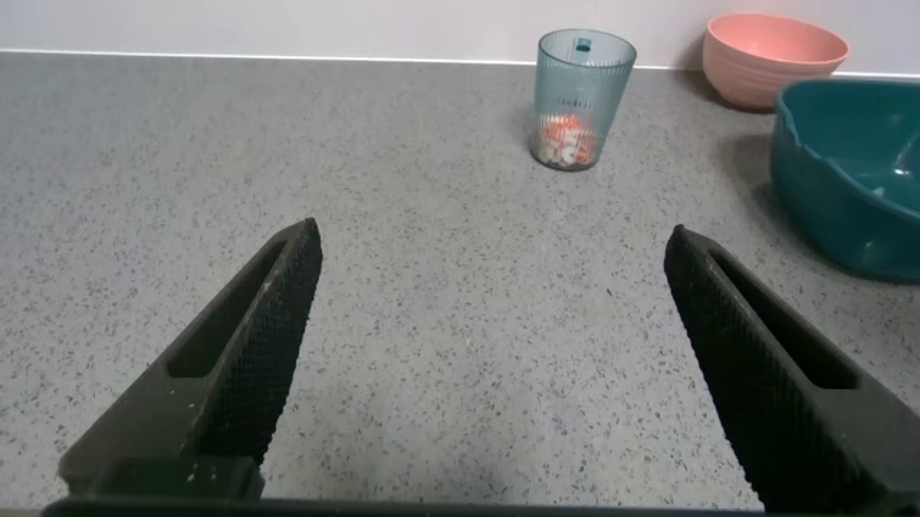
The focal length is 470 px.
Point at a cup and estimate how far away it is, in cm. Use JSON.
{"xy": [584, 98], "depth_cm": 40.8}
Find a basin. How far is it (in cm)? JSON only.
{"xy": [851, 194], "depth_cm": 32.5}
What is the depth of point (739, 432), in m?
0.09
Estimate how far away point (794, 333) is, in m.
0.08
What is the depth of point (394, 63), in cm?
63.4
